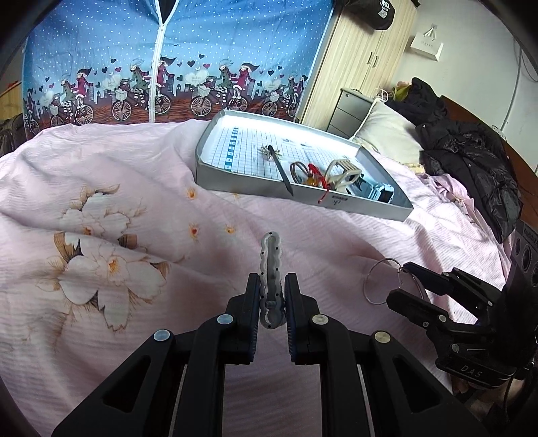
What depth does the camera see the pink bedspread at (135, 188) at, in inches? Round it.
Approximately 8 in
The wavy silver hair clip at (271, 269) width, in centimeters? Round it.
Approximately 1 cm
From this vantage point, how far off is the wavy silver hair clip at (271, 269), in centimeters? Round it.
Approximately 12 cm
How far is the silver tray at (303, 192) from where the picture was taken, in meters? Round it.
Approximately 0.24 m
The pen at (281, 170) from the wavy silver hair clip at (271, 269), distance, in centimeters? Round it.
Approximately 16 cm
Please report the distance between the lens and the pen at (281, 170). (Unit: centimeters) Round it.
Approximately 25 cm
